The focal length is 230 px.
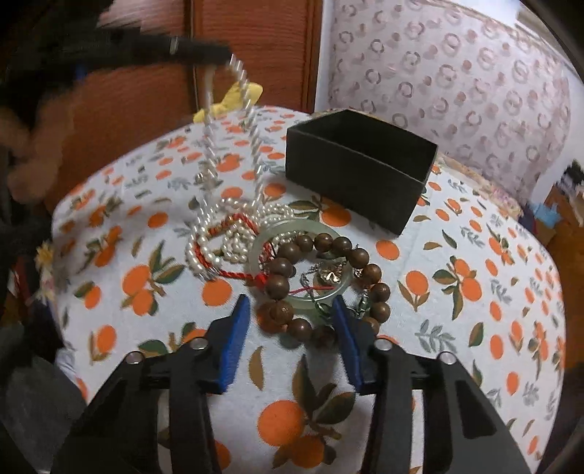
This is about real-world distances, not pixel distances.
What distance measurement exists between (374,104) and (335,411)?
88.87 inches

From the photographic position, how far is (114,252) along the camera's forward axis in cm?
15.4

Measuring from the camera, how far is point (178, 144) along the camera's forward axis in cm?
29.4

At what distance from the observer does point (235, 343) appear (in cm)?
8.5

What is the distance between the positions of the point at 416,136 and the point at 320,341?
9.67 inches

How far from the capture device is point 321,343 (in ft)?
0.380

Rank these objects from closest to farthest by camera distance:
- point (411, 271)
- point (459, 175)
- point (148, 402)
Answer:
point (148, 402) < point (411, 271) < point (459, 175)

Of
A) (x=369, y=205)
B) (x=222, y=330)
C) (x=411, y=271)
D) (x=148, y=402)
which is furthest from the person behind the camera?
(x=369, y=205)

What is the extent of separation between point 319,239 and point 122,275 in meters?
0.157

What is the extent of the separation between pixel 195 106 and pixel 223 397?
0.968 meters

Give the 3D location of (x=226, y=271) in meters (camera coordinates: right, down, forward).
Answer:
(-0.045, 0.018, 0.151)

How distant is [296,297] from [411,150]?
224 millimetres

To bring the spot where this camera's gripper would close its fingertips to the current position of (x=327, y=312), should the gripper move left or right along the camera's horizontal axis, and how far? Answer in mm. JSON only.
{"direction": "right", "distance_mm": 21}

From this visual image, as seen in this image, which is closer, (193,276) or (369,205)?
(193,276)

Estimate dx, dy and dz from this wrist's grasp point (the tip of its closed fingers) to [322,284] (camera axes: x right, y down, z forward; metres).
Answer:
(0.020, -0.011, 0.019)

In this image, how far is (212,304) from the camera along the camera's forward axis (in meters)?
0.135

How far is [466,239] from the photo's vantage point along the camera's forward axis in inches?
7.25

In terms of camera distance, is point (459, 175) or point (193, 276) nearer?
point (193, 276)

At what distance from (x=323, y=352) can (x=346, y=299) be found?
0.040 meters

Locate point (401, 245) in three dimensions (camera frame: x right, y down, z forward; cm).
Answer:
(9.3, 0.0, 17.4)

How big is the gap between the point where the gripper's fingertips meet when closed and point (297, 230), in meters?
0.063

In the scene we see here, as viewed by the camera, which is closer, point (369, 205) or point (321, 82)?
point (369, 205)

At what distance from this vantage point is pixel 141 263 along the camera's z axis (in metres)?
0.150

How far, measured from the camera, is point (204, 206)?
0.194 m

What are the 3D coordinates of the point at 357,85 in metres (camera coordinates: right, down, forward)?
(0.629, -1.519, 1.663)

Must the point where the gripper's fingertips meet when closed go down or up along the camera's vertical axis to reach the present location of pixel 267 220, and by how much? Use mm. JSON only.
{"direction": "up", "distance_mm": 58}

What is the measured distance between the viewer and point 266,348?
11.8cm
